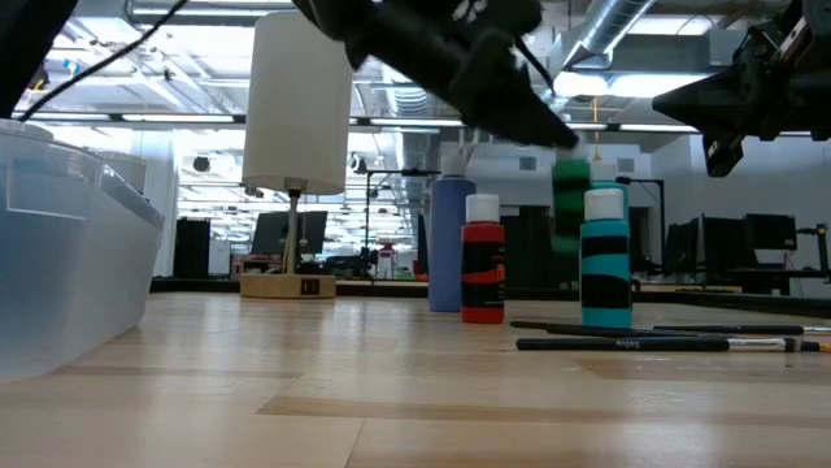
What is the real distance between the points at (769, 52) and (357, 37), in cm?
37.6
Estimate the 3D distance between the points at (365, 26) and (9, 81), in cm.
33.1
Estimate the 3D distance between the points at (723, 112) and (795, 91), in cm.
5.1
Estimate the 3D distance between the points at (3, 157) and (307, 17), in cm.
31.4
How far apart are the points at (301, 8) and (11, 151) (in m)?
0.305
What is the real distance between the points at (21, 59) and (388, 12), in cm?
34.1
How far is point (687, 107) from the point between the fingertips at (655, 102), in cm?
2.9
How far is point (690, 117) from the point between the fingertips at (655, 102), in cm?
3.4
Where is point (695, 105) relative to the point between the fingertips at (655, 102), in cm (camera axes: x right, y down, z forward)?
2.3, 1.1, -2.4
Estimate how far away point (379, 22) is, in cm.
35.9
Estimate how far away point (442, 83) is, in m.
0.360
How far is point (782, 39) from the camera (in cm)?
37.8
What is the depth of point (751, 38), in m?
0.406
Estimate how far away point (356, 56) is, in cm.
38.1
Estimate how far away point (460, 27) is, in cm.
34.8
